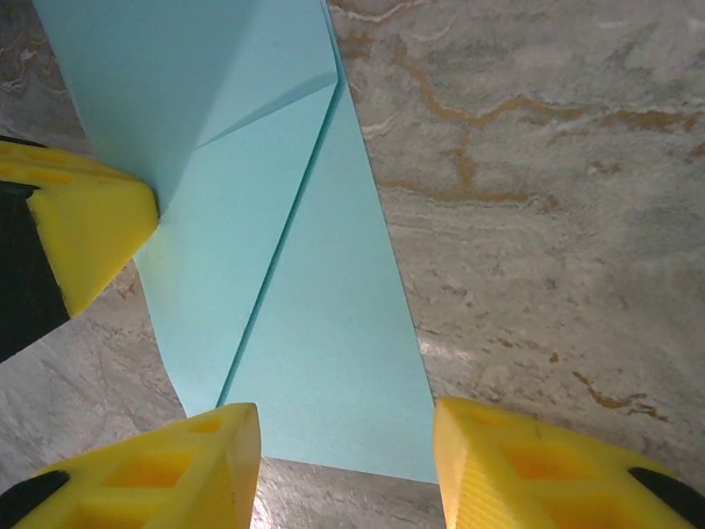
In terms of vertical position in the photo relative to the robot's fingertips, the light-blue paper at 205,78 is further up.
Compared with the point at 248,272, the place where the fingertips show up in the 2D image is lower.
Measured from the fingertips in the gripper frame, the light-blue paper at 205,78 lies 37 millimetres left, 62 millimetres up and 58 millimetres forward.
